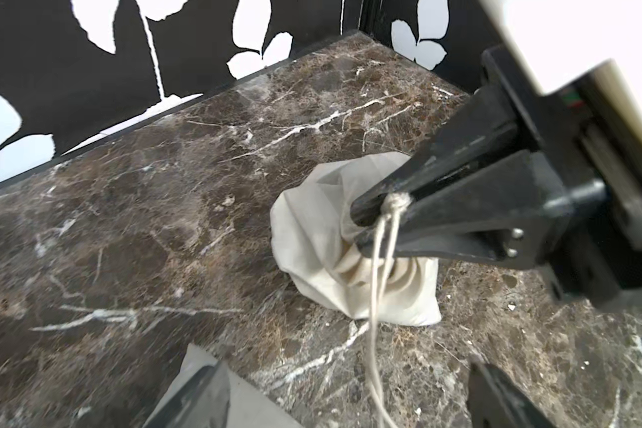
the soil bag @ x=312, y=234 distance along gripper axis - 12.4 cm
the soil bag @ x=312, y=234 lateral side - left
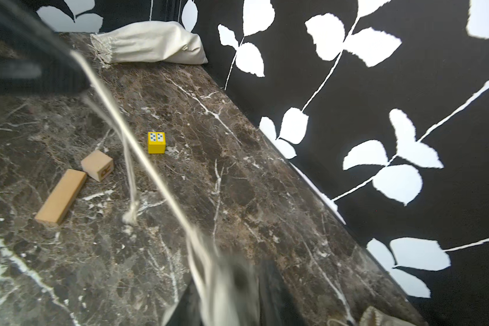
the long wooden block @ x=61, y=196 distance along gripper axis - 15.6 cm
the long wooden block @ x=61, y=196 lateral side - left
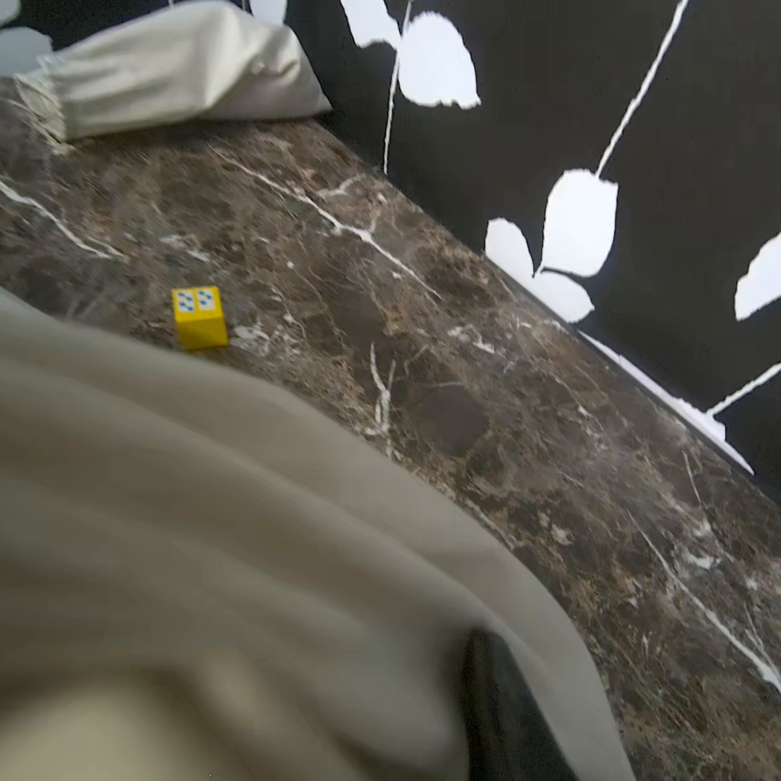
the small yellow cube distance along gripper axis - 22.3 cm
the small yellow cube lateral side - left
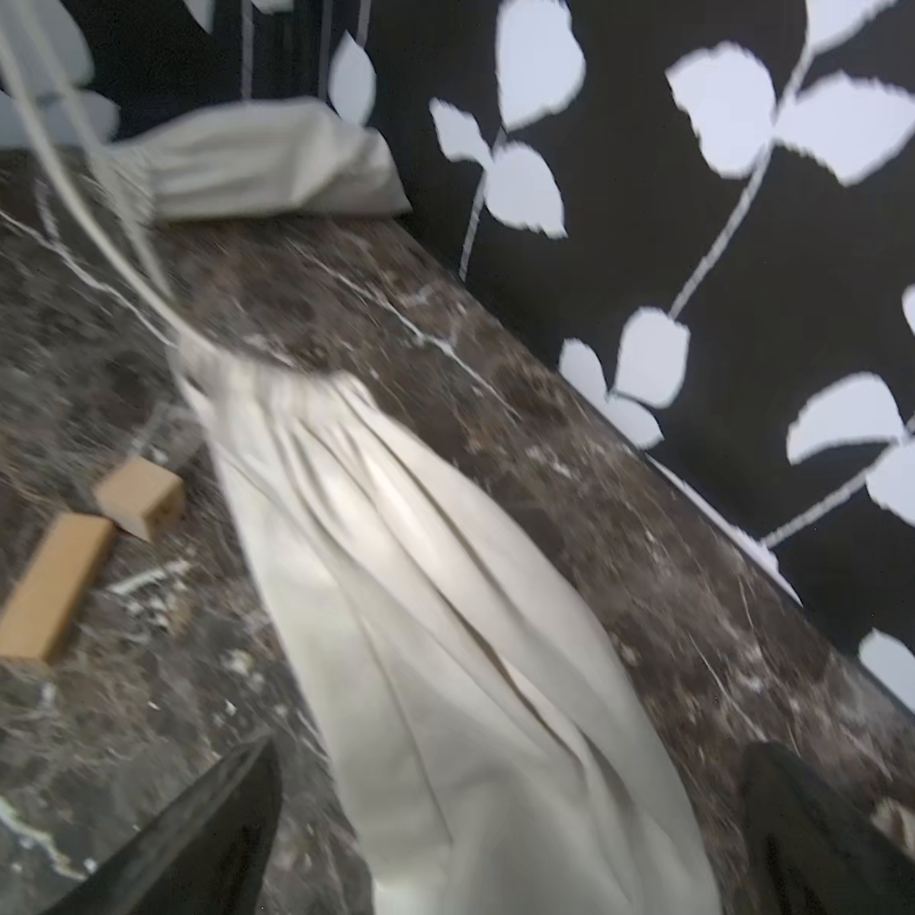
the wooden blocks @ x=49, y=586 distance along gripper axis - 14.6 cm
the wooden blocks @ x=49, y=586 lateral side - left
